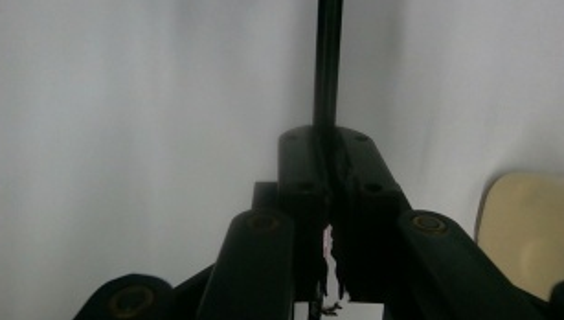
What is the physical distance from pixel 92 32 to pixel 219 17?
6.6 centimetres

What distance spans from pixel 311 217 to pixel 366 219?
0.034ft

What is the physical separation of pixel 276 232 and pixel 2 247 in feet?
0.703

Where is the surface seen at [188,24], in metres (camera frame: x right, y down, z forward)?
(-0.051, -0.073, 0.213)

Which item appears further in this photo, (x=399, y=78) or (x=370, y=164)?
(x=399, y=78)

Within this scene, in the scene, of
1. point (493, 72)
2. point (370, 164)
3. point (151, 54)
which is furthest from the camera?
point (493, 72)

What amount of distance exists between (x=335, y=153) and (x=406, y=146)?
0.170m

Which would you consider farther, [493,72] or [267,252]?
[493,72]

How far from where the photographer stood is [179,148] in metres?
0.226

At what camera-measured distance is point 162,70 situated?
0.706 feet

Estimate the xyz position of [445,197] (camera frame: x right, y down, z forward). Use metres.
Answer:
(0.109, 0.025, 0.267)

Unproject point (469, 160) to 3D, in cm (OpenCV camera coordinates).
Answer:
(12.5, 0.1, 26.5)

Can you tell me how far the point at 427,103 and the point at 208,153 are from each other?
0.139 metres

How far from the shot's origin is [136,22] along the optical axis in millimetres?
208

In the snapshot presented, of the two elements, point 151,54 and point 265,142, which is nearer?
point 151,54

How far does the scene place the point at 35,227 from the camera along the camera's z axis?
0.219 metres

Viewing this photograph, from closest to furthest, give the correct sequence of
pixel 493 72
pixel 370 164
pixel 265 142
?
pixel 370 164, pixel 265 142, pixel 493 72

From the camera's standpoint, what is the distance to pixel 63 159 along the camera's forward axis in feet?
0.704

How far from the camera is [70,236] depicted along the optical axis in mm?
224

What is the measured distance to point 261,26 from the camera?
0.221 m

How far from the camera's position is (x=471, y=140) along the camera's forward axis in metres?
0.263

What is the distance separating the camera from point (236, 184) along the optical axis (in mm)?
237

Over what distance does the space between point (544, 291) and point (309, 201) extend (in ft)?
0.668
